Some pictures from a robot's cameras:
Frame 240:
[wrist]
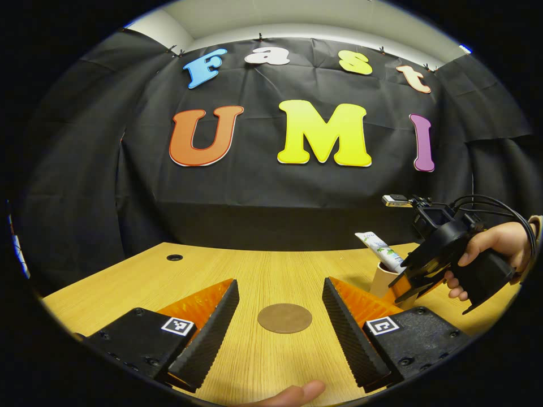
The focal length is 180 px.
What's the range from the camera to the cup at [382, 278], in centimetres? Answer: approx. 23.9 cm
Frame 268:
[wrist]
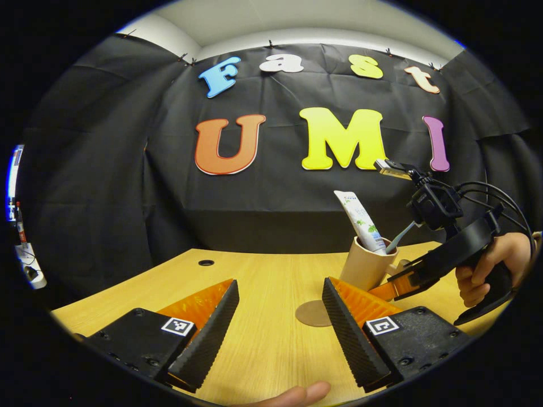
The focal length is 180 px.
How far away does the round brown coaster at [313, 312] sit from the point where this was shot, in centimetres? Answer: approx. 25.1 cm
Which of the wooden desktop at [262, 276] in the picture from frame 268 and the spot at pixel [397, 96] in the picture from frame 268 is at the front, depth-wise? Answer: the wooden desktop at [262, 276] in the picture from frame 268
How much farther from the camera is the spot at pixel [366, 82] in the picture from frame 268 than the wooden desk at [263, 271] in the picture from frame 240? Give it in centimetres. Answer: 14.8 cm
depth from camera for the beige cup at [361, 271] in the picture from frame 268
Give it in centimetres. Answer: approx. 24.2 cm
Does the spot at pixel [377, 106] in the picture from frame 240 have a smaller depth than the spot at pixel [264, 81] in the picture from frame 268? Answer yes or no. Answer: yes
